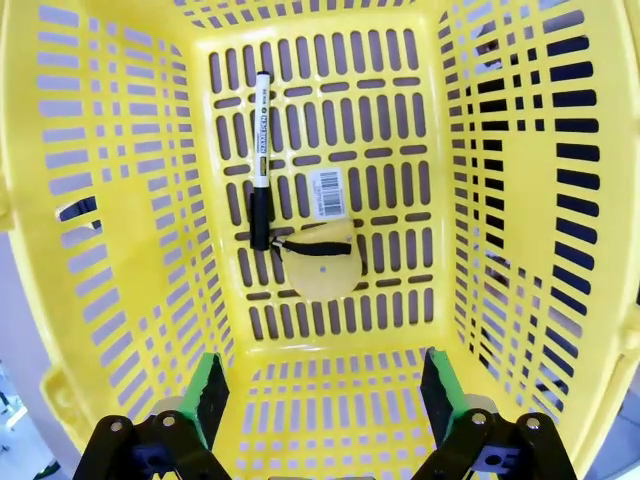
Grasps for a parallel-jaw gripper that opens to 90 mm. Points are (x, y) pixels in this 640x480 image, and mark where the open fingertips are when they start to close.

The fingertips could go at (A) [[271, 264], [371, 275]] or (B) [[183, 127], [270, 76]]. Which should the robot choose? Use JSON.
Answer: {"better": "A", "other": "off_balance"}

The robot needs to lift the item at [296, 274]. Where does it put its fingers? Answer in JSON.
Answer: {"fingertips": [[251, 254], [357, 215]]}

